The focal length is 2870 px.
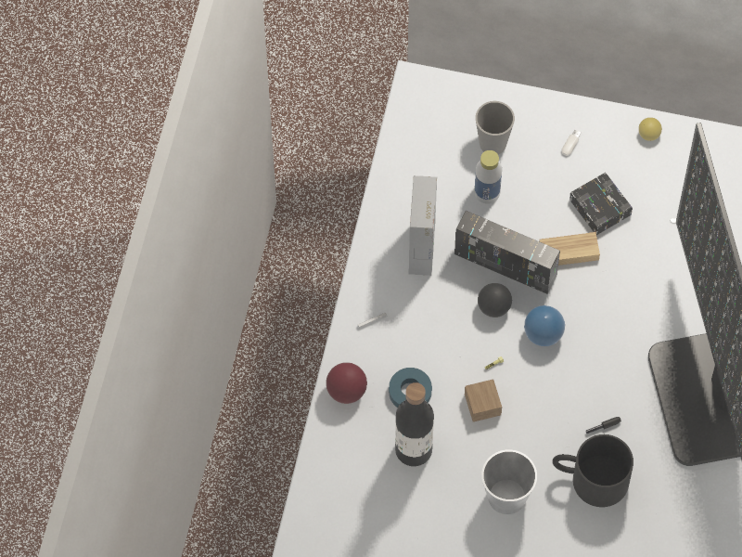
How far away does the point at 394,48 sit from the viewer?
5697 mm

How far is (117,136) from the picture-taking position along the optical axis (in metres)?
5.612

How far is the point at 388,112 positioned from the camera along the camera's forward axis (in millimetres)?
4889

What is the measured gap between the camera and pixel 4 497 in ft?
17.334

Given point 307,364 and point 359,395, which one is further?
point 307,364

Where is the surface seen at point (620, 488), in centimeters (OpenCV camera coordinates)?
(39.2, 33.1, 452.3)

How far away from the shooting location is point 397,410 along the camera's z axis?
14.741 ft

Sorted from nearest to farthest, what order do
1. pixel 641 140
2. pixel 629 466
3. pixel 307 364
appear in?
pixel 629 466 → pixel 641 140 → pixel 307 364

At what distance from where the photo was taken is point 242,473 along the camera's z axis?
530.3 cm

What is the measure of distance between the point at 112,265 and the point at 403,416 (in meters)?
1.182

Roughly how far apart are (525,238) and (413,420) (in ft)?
1.327

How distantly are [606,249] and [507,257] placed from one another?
0.189 meters

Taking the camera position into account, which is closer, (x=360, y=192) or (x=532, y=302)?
(x=532, y=302)

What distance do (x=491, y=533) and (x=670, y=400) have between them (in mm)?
370

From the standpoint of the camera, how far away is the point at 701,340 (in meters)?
4.692

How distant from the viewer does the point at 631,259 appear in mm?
4767

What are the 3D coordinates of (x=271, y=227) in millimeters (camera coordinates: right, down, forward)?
(-192, -97, 5524)
